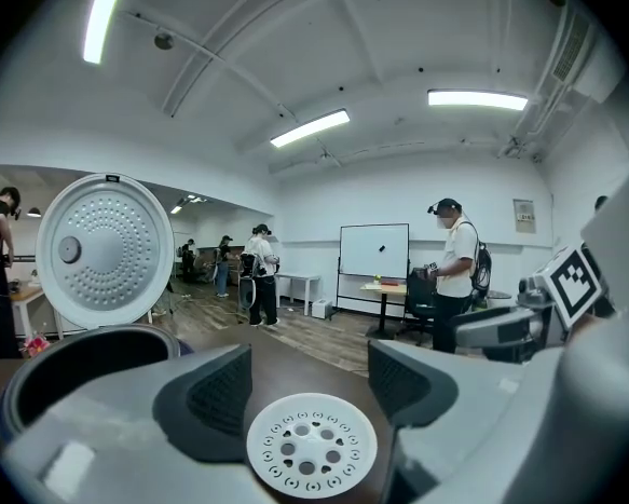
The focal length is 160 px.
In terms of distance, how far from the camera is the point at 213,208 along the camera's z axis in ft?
17.163

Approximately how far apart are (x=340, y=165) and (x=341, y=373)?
11.271ft

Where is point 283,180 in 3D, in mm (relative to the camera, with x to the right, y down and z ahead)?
(-774, -1798, 3890)

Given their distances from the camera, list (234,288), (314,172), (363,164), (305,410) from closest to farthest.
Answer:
1. (305,410)
2. (363,164)
3. (314,172)
4. (234,288)

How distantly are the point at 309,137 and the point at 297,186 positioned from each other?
3.912ft

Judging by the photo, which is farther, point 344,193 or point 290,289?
point 290,289

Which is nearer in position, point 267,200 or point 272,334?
point 272,334

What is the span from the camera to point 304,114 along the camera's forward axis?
2.179 m

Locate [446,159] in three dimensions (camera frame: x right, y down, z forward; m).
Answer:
(2.270, -1.639, 2.189)

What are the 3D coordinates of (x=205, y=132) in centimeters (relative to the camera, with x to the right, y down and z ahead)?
(-194.0, -220.7, 225.9)

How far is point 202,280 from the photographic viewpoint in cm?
496.2

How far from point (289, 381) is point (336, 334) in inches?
79.99

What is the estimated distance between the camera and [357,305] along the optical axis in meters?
2.896

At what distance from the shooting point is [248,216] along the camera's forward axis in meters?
4.441

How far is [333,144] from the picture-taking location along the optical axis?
2.727 m

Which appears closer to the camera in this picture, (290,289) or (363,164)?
(363,164)

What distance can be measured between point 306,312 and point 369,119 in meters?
3.445

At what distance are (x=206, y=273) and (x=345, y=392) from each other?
5951 millimetres

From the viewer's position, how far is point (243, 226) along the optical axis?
4.548 metres

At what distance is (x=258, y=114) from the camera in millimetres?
2155

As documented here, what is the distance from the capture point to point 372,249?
268.8 cm

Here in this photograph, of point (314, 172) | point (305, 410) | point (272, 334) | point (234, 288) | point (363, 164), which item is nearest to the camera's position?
point (305, 410)

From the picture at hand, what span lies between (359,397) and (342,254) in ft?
8.834
